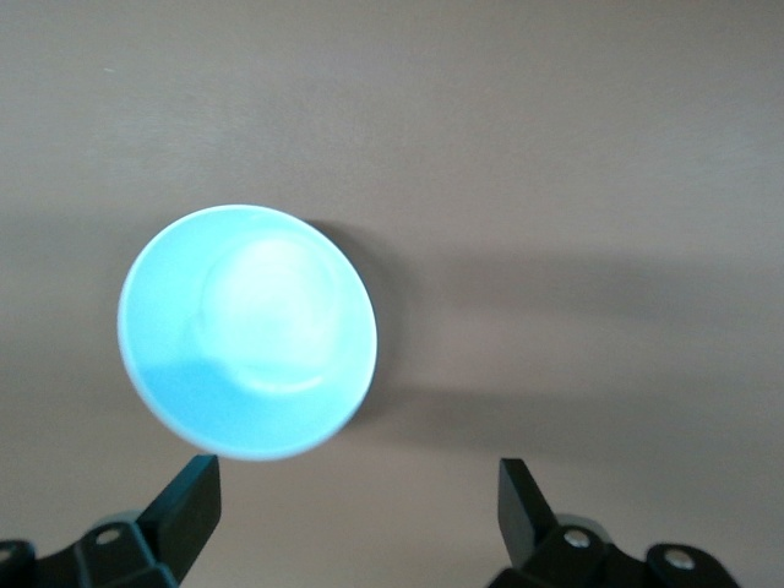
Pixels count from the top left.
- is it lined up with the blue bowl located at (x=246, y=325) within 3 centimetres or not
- No.
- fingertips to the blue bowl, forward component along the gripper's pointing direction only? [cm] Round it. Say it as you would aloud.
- Eleven centimetres.
